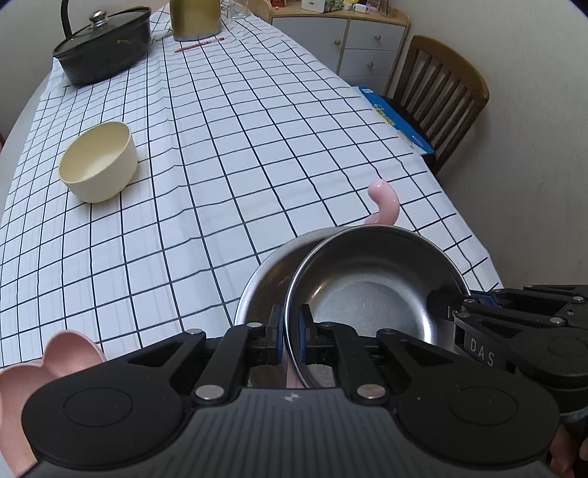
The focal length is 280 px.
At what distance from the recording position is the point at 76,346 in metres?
0.16

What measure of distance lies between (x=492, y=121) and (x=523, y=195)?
0.27 metres

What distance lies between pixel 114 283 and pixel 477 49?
3.640ft

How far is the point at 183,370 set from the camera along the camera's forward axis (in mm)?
70

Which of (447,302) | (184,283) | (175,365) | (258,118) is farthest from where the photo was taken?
(258,118)

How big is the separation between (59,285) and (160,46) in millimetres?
648

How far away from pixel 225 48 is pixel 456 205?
999mm

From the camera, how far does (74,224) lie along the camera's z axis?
0.27 meters

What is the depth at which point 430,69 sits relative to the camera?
79.4 cm

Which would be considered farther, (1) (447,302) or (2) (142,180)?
(2) (142,180)

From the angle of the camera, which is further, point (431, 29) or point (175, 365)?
point (431, 29)

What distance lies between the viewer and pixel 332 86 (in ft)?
1.45

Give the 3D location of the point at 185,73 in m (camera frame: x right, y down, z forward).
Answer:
(-0.212, -0.343, 0.444)

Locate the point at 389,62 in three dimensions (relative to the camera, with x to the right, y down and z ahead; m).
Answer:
(0.422, -0.777, 0.930)

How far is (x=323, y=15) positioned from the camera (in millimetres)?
668

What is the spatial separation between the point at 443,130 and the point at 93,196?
1034mm

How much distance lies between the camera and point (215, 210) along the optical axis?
0.30 meters

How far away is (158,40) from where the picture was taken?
1.792 ft

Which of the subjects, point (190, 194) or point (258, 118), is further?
point (258, 118)

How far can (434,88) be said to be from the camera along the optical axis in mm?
819

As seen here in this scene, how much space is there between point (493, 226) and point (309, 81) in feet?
2.81

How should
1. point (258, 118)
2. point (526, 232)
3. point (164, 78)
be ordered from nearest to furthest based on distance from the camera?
point (258, 118) < point (164, 78) < point (526, 232)

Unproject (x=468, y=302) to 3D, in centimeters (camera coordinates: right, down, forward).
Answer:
(9.9, 3.2, 12.8)
